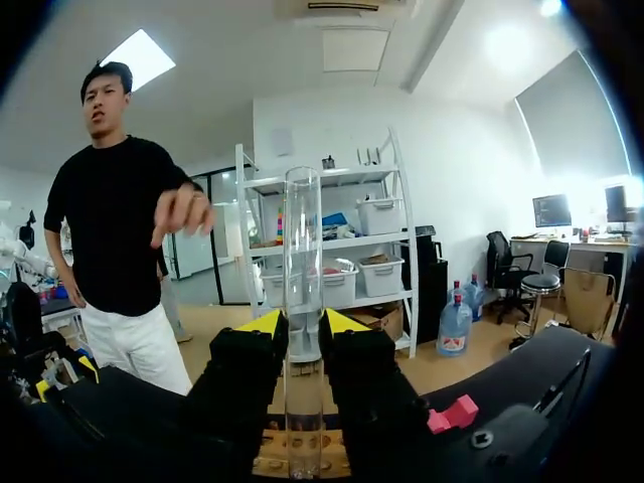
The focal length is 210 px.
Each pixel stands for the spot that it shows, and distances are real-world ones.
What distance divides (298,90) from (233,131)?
117.8 cm

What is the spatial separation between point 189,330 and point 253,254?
1824 millimetres

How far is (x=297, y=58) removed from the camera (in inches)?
54.91

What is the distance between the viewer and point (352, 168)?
4.537 feet

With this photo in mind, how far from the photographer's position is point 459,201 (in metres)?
1.705

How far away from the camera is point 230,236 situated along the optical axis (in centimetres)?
328.3

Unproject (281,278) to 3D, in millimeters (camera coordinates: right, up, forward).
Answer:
(-178, -286, 1348)

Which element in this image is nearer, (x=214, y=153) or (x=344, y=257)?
(x=344, y=257)

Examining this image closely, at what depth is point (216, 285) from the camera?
3.345 m

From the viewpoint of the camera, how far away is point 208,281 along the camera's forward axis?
343.7 cm

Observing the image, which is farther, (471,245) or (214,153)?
(214,153)

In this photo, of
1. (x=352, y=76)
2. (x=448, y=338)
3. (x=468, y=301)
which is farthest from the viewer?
(x=352, y=76)

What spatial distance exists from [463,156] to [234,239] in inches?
132.06

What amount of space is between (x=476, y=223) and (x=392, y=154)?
113.7 cm

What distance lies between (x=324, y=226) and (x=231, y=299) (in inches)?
97.97

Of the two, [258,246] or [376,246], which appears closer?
[258,246]

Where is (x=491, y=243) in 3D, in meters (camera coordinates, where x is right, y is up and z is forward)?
(1.755, -0.087, 1.480)

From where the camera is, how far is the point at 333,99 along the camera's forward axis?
1839 millimetres

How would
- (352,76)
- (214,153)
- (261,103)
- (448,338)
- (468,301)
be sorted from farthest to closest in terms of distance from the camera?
(214,153), (261,103), (352,76), (468,301), (448,338)

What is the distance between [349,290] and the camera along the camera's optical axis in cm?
125.4

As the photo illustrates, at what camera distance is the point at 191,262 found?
137.13 inches

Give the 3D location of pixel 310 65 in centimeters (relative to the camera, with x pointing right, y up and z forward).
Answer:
(1.5, 154.6, 150.3)

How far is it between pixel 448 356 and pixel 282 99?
279.8 cm
